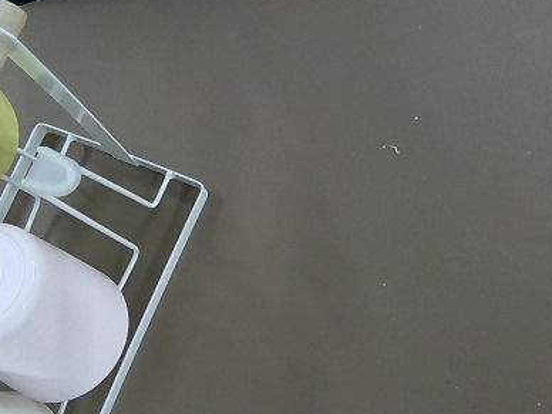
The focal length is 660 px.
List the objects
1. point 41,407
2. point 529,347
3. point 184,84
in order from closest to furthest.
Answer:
point 41,407
point 529,347
point 184,84

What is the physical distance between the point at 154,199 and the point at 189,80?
0.298 feet

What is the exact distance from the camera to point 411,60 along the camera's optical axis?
461 millimetres

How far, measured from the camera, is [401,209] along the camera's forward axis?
0.434m

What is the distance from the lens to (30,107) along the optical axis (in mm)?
485

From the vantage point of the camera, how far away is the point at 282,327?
42.1 cm

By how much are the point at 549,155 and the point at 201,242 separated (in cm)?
23.4

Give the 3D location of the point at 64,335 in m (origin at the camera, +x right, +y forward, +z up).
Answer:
(-0.097, 0.300, -0.059)

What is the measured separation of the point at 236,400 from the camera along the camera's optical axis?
0.411 meters

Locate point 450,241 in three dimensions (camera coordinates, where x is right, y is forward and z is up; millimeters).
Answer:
(111, 425, -22)

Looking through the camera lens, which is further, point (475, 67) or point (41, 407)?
point (475, 67)

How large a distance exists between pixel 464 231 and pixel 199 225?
0.173 metres

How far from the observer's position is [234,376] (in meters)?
0.416

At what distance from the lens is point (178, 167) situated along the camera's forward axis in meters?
0.459

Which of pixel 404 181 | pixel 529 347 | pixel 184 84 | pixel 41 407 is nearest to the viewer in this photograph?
pixel 41 407

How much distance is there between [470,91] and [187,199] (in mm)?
203

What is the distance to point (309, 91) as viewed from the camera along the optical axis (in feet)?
1.520

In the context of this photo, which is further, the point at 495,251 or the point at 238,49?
the point at 238,49

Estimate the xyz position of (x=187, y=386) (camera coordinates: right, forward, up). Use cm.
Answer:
(-5.7, 41.7, -11.5)

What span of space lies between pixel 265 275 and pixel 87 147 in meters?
0.158

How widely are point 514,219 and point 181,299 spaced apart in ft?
0.723

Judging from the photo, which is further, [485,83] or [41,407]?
[485,83]

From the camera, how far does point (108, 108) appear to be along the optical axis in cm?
47.7
